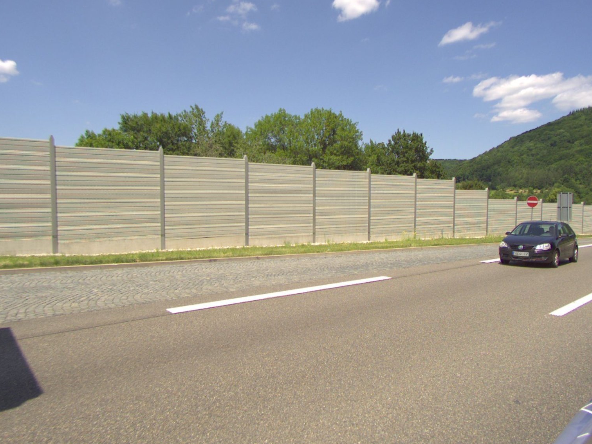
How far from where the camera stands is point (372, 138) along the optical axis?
204 ft

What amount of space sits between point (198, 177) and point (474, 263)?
1148cm

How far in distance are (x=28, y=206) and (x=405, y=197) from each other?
1982 centimetres

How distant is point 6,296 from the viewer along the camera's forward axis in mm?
6967

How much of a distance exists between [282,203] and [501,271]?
10.8 metres

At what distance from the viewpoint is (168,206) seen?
16.5 meters

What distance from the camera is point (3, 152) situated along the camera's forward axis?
13.3 metres

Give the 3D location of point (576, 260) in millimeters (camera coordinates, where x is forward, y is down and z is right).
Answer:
(14106, 1316, 9870)

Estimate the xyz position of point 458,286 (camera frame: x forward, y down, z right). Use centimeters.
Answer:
(872, 137, 357)

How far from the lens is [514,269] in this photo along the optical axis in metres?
11.7

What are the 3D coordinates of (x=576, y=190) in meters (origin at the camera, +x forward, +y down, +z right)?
(32.12, -2.42, 22.54)

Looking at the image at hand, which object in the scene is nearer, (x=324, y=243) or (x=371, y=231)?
(x=324, y=243)

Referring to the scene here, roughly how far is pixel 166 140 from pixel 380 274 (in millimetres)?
38361

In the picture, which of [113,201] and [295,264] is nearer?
[295,264]

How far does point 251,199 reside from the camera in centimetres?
1866

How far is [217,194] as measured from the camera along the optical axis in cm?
1768

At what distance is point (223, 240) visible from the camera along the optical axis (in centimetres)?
1796

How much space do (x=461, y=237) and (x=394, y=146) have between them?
41782 mm

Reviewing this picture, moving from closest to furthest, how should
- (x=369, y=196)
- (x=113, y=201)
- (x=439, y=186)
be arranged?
(x=113, y=201)
(x=369, y=196)
(x=439, y=186)

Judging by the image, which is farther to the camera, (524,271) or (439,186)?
(439,186)

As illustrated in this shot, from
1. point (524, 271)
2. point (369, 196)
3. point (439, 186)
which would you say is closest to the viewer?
point (524, 271)

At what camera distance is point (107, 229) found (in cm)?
1523

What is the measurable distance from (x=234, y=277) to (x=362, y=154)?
154 ft
